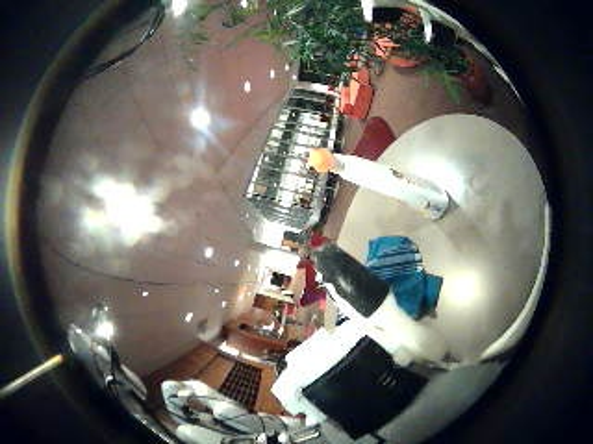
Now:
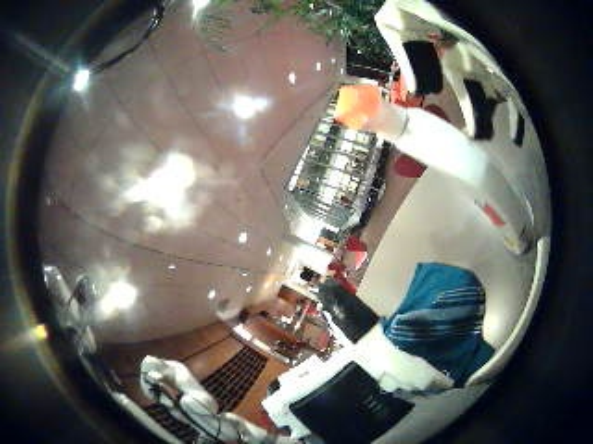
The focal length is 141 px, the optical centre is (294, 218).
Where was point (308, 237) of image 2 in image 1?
[272, 242]
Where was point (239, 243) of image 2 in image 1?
[206, 258]
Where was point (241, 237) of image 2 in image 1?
[207, 252]
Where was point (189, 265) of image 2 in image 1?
[160, 290]
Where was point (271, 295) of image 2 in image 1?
[247, 306]
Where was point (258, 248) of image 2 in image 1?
[225, 261]
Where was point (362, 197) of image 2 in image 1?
[318, 197]
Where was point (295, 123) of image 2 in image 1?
[249, 131]
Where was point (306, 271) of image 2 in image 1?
[276, 275]
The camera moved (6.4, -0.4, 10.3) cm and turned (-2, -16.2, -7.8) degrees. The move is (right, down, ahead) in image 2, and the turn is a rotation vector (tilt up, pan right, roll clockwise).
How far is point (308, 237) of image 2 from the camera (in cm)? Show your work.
Same point in image 1: (272, 242)
Lens distortion: small
Corrected for the turn = (272, 242) rotated by (2, 16.2, 7.8) degrees = (309, 236)
Shift in x = 309 - 308 = 1 px, too small to triangulate
Estimated depth ≈ 551.5 cm
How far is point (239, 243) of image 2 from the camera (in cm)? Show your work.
Same point in image 1: (206, 258)
Lens distortion: too large to triangulate
Estimated depth ≈ 331.2 cm
